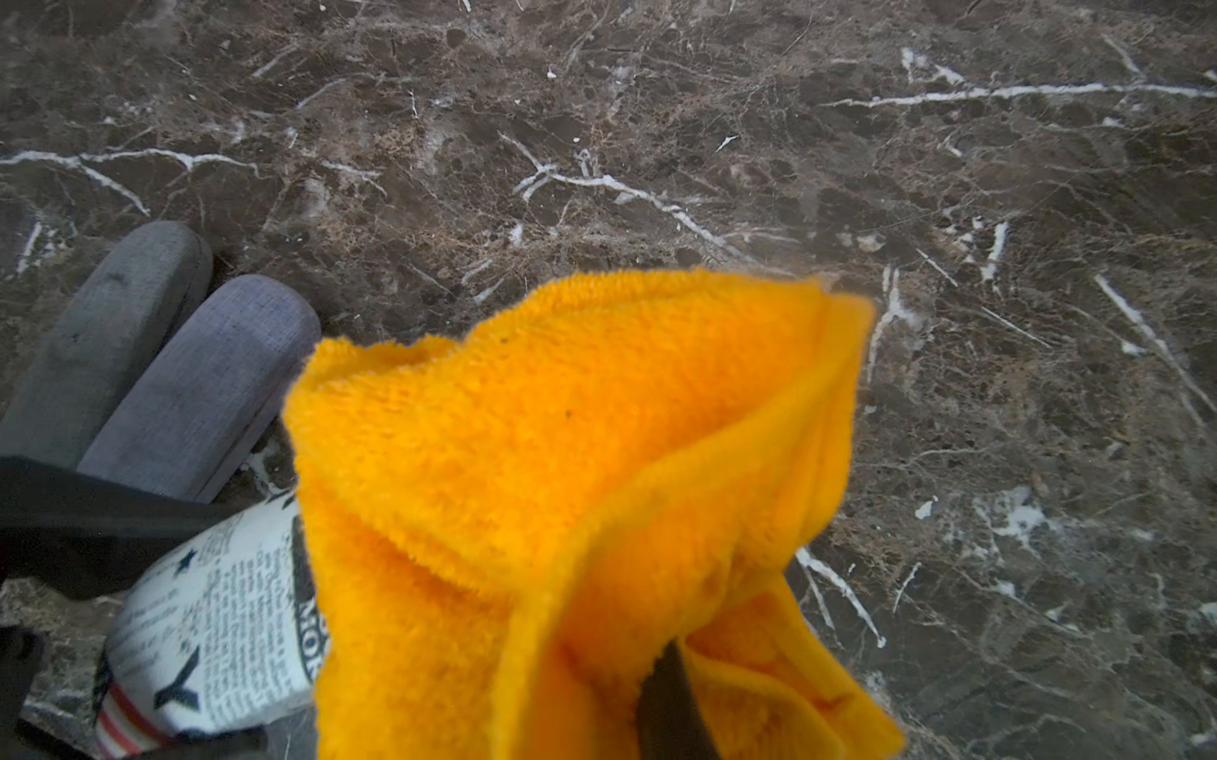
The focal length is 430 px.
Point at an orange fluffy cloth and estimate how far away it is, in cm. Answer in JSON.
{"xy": [572, 479], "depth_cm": 6.9}
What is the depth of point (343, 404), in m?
0.08
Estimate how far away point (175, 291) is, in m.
0.27
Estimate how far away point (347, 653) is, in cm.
8.4
